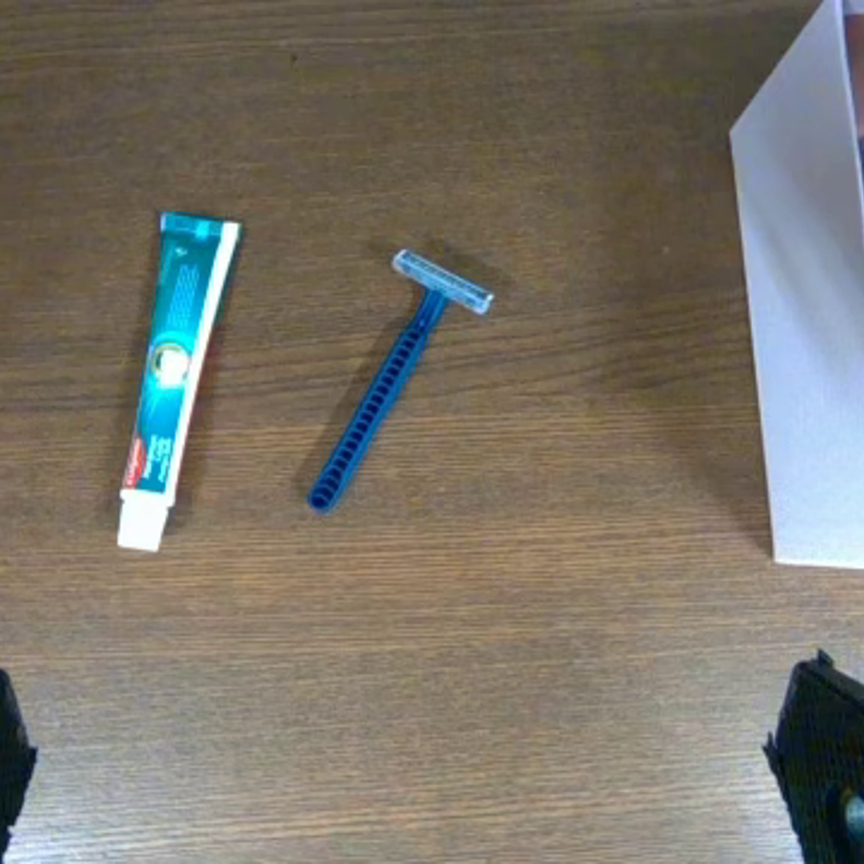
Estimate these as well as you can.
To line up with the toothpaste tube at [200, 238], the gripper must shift left.
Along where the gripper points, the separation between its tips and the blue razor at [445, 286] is 24.8 centimeters.
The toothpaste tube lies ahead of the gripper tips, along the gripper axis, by 27.2 centimeters.
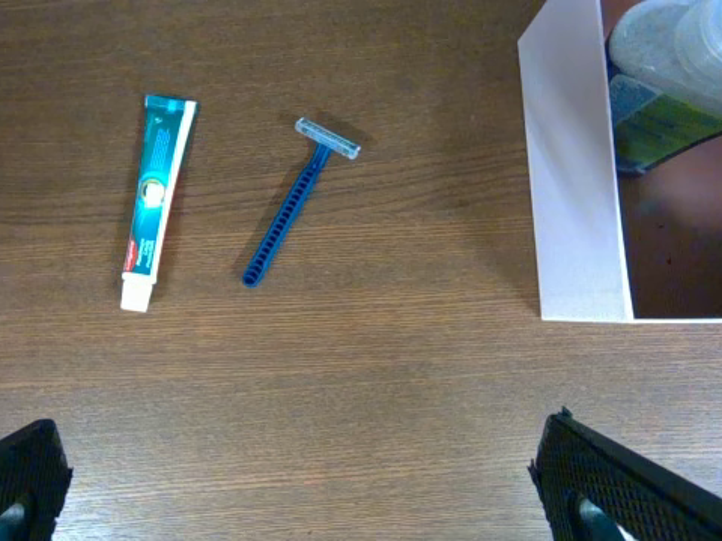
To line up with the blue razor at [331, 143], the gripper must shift right.
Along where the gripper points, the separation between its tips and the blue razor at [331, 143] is 25.1 centimeters.
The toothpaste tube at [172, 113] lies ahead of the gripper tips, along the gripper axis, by 27.1 centimeters.
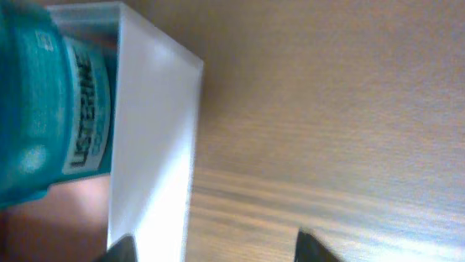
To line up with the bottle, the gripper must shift left.
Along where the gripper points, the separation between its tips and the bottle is 1.9 centimeters.
